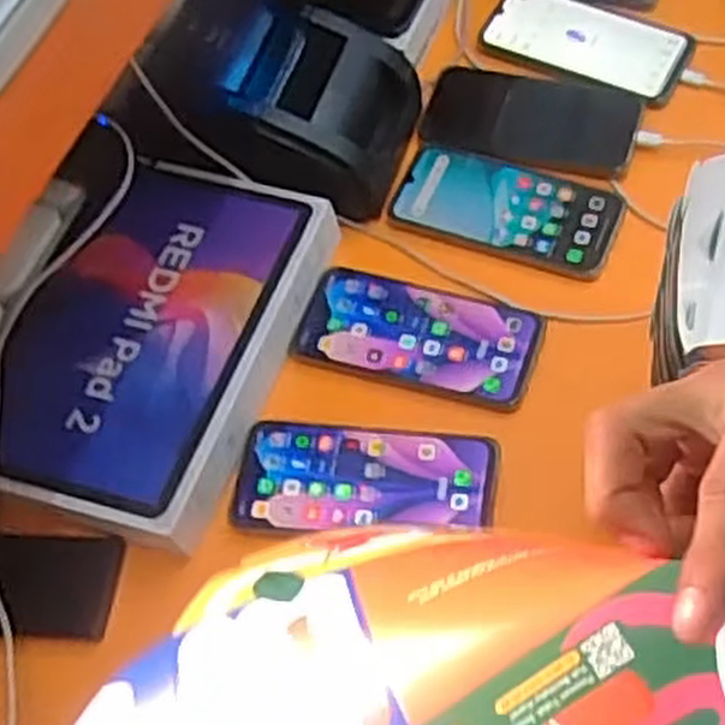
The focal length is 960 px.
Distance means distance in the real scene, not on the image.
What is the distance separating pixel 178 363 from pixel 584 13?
0.46 m

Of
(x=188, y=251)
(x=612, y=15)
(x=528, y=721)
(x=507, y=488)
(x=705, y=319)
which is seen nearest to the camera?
(x=528, y=721)

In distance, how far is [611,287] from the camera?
2.250ft

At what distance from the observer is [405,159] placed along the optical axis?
2.527 feet

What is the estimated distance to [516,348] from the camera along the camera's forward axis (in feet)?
2.19

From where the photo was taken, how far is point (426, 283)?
0.72 meters

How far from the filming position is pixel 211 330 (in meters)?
0.68

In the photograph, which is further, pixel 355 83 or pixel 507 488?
pixel 355 83

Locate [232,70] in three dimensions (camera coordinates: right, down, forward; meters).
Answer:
(-0.086, -0.204, 0.723)

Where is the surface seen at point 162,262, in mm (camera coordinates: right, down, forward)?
(-135, -67, 716)

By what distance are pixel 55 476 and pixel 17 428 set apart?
0.141ft

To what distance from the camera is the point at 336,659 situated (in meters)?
0.31

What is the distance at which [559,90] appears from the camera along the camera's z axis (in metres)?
0.79

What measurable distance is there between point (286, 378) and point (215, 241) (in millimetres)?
111

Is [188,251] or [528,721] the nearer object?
[528,721]

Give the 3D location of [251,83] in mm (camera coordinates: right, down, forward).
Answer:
(-74, -198, 733)

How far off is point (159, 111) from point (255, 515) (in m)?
0.30

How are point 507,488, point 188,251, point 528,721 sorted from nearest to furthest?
point 528,721
point 507,488
point 188,251

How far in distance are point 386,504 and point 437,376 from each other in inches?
3.94

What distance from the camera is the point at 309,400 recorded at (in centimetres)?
68.6

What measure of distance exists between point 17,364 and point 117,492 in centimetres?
12.1

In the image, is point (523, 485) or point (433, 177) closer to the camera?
point (523, 485)

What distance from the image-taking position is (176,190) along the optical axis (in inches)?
29.57
